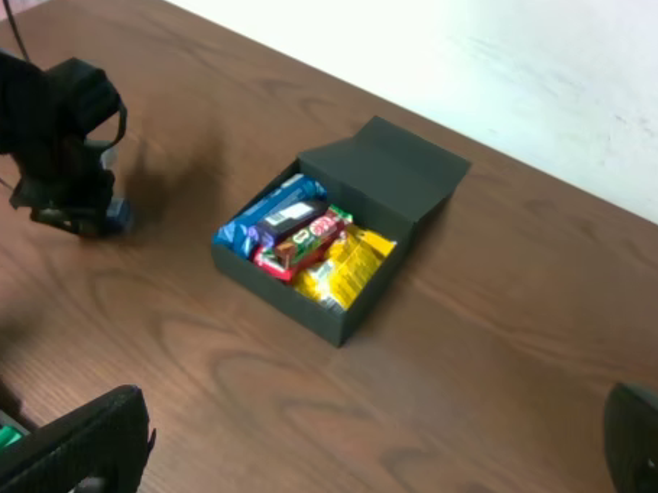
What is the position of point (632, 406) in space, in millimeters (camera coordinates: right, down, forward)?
(54, 29, 78)

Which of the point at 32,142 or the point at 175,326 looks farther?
the point at 175,326

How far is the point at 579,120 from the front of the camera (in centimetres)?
72.1

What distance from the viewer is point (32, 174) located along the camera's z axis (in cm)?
53.3

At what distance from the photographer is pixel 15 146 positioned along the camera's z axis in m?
0.502

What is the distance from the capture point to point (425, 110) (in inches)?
34.27

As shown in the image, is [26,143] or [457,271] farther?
[457,271]

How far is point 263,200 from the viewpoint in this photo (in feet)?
2.049

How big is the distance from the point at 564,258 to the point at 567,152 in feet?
0.651

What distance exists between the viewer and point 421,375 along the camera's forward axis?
1.897 feet

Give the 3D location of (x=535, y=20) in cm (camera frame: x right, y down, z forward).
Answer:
(30.5, -33.3, 66.4)

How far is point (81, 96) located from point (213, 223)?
0.239 m

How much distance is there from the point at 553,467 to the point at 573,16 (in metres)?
0.601

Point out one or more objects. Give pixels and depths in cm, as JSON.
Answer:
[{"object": "container", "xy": [278, 292], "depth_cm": 58.5}]

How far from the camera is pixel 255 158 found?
782 mm

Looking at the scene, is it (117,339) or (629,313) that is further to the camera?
(629,313)

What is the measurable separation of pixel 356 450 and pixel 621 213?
0.593 meters

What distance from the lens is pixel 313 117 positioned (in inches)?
33.45
